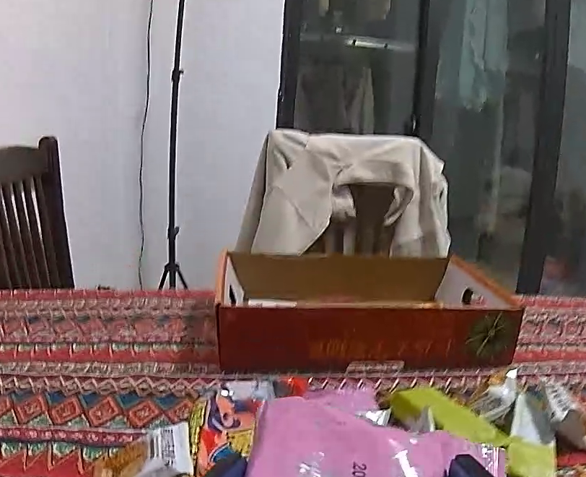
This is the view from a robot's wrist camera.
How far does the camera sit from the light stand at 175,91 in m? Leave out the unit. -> 1.84
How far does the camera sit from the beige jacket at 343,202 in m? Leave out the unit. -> 1.44
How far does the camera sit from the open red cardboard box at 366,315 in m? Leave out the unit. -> 0.53
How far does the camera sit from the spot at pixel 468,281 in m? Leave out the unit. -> 0.70
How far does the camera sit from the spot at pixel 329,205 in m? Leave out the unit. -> 1.43
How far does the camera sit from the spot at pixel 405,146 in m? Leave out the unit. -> 1.43
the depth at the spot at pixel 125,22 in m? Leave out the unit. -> 1.70
